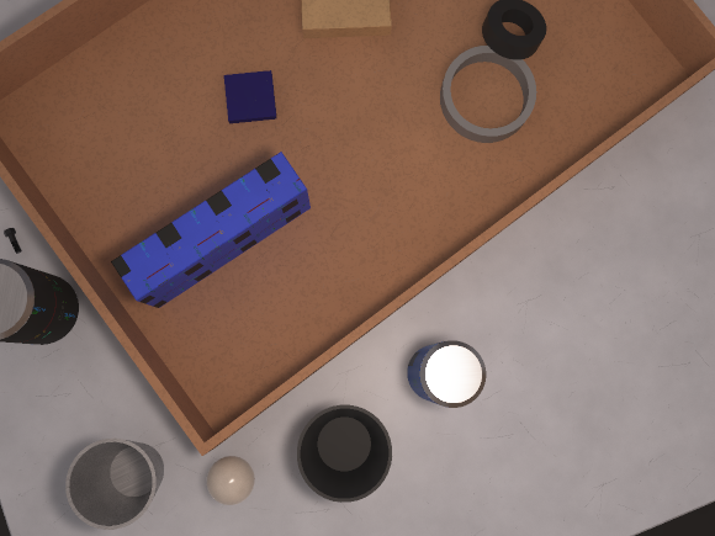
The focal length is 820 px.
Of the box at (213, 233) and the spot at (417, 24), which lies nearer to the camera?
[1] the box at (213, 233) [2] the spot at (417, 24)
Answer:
[1]
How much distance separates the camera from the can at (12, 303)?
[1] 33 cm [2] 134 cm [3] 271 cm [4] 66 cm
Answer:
[4]
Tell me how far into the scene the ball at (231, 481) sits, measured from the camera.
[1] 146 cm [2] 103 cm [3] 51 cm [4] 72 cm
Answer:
[4]
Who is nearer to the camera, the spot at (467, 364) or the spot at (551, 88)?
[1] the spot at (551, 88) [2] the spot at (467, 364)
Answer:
[2]
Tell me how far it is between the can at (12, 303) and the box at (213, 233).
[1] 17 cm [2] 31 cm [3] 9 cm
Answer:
[1]
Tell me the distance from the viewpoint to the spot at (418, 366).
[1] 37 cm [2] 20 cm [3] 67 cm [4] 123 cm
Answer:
[3]
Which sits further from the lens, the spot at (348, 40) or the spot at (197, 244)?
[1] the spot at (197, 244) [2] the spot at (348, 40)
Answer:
[2]
